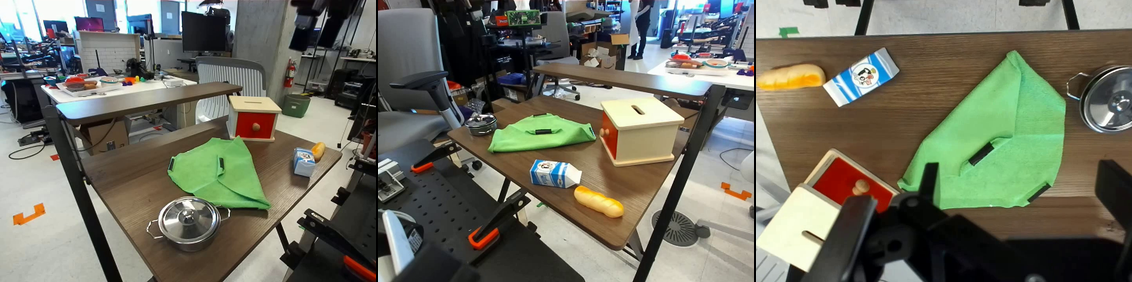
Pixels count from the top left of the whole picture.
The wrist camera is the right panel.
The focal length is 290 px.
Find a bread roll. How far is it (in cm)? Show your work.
Position in the image: (791, 77)
Edges: (756, 81), (824, 73)
Span in pixels = √((824 − 756)² + (81 − 73)²) = 68 px
Real span ≈ 10.0 cm
Distance = focal length × real span ÷ span in pixels = 290 × 10.0 ÷ 68 = 42.6 cm
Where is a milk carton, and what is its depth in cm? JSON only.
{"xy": [862, 77], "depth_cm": 39.4}
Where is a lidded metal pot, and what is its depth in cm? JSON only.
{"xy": [1120, 100], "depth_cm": 41.0}
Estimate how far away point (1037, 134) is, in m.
0.472
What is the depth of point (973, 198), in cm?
54.5
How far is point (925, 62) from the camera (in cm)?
42.3
